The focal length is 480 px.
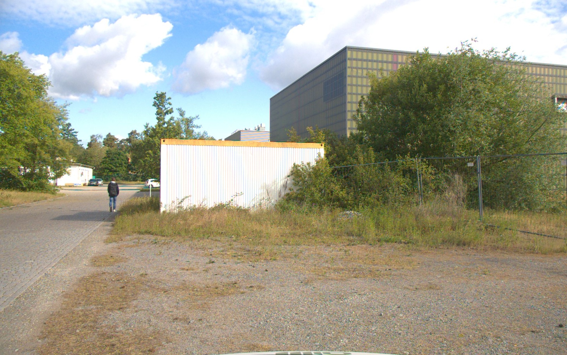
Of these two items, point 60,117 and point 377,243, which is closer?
point 377,243

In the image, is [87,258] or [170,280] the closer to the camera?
[170,280]

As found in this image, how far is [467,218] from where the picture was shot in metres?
14.4

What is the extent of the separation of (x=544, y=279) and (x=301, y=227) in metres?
8.04

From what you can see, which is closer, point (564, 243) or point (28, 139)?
point (564, 243)

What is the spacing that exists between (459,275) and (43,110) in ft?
109

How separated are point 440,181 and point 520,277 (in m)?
11.9

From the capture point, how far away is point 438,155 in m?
21.1

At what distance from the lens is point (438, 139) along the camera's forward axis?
714 inches

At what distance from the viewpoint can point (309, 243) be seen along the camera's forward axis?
11054mm

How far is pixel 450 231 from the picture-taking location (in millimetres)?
11782

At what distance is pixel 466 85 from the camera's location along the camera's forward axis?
64.2 feet

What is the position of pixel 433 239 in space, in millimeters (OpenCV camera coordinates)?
(3414, 1455, 11233)

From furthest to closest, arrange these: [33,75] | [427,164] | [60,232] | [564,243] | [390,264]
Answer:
[33,75], [427,164], [60,232], [564,243], [390,264]

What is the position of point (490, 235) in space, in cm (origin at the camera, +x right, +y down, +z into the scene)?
(497, 142, 1173)

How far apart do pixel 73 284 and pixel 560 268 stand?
7664mm

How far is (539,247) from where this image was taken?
9766mm

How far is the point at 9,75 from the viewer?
32173 millimetres

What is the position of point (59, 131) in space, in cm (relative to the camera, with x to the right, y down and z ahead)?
(-1974, -356, 4124)

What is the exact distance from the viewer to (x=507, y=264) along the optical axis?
27.2 feet

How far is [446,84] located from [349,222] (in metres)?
8.52

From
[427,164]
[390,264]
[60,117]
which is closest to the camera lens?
[390,264]

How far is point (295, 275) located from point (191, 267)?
1846 millimetres
